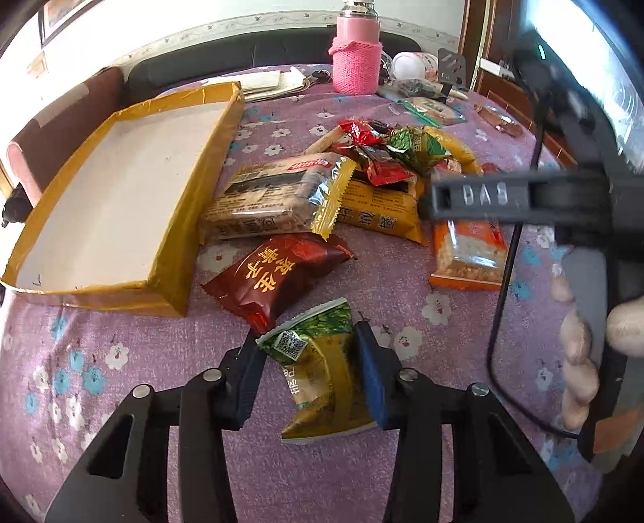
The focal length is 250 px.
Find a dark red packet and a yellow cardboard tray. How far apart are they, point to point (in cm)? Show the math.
Dark red packet: pixel (258, 287), depth ≈ 11.6 cm
Yellow cardboard tray: pixel (159, 295), depth ≈ 10.9 cm
Offset in the image plane ≈ 5.2 cm
Depth offset = 11.6 - 10.9 = 0.7 cm
Straight-line distance = √(offset in the image plane² + depth offset²) = √(5.2² + 0.7²) = 5.2 cm
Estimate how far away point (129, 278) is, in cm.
14.6
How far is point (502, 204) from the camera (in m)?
0.069
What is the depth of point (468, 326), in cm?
13.3
